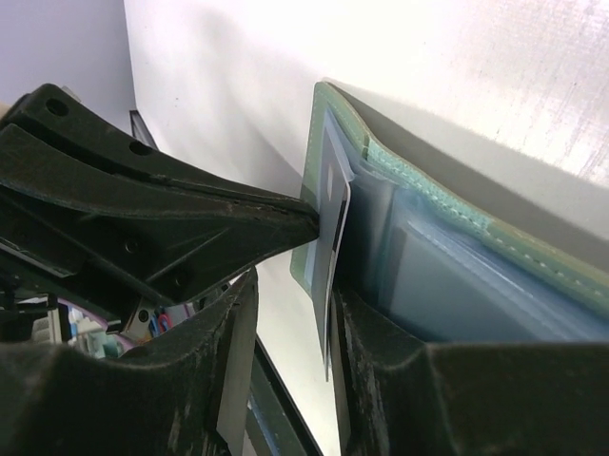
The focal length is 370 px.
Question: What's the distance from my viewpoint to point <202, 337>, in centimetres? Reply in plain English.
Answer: Measured from the camera, point <202, 337> is 8.2cm away.

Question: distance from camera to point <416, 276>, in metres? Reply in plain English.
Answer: The distance between the lens and point <416, 276> is 0.115m.

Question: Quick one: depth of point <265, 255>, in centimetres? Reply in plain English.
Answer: Seen from the camera, point <265, 255> lies at a depth of 17.0cm.

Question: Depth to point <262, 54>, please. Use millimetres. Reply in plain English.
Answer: From the viewpoint of this photo, point <262, 54> is 190mm away.

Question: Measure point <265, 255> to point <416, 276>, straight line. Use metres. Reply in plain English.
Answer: The distance from point <265, 255> to point <416, 276> is 0.076m.

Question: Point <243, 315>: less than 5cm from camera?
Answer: No.

